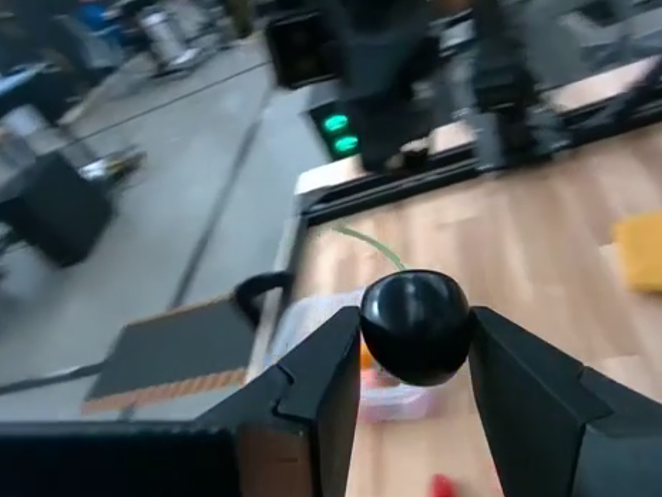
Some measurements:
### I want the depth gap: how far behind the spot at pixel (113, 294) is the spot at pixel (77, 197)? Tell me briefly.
The gap is 0.58 m.

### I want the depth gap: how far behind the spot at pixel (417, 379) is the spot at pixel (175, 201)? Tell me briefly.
The gap is 3.31 m.

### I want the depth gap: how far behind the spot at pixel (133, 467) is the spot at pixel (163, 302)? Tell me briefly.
The gap is 2.49 m.

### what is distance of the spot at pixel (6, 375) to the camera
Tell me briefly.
I'd estimate 2.66 m.

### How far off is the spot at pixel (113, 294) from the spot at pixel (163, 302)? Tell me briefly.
Best guess: 0.49 m.

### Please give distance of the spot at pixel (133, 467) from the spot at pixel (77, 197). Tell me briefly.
It's about 3.80 m.

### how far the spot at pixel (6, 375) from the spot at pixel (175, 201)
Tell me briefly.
Around 1.42 m, point to point.

